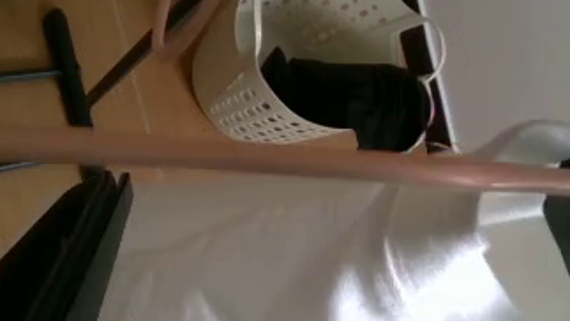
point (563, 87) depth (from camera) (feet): 4.5
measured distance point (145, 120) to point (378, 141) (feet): 1.7
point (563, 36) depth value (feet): 4.4
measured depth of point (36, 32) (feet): 3.8
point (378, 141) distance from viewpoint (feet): 4.0
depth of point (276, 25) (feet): 4.6
